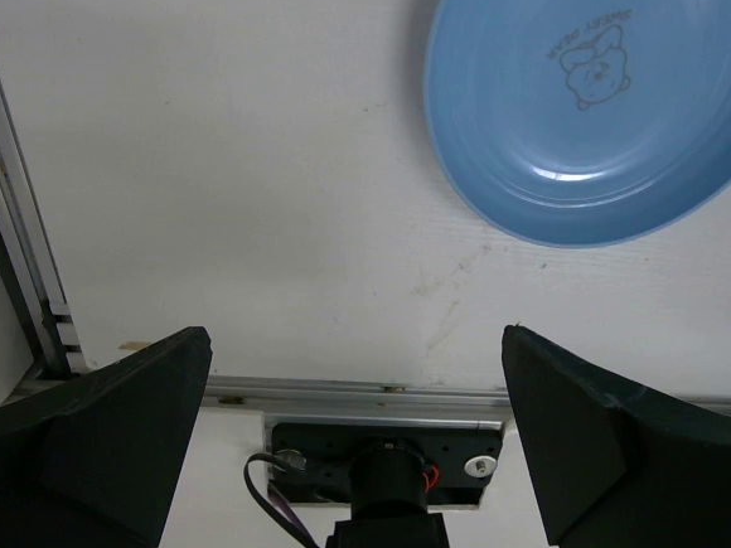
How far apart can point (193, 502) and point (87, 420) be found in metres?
0.43

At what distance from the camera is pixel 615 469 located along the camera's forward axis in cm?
8.1

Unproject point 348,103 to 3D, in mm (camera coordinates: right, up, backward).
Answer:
(-9, 95, -277)

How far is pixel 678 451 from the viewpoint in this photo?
2.51 inches

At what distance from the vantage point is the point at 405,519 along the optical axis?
332 millimetres

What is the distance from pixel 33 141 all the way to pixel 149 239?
83mm

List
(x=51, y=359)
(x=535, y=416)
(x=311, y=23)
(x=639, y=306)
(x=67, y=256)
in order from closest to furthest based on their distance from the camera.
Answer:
(x=535, y=416) → (x=311, y=23) → (x=67, y=256) → (x=639, y=306) → (x=51, y=359)

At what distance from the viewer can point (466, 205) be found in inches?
12.25

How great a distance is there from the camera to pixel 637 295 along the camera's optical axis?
1.148 ft

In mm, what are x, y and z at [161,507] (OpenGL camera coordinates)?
(-49, -56, -117)

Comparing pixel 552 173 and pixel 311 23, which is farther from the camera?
pixel 552 173

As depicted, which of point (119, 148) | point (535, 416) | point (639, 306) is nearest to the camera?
point (535, 416)

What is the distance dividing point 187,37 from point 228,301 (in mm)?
168

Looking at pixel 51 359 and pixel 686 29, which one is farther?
pixel 51 359

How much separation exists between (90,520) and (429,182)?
0.25m

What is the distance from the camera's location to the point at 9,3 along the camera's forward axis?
0.25 metres

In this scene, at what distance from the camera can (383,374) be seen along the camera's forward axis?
1.267ft

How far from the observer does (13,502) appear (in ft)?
0.23

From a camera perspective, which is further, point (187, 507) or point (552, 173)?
point (187, 507)

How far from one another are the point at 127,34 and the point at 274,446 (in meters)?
0.32

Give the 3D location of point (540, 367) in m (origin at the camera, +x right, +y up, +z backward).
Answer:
(0.042, -0.022, -0.117)

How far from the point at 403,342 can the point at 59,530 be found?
300 millimetres

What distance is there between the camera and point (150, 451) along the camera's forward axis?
4.40 inches
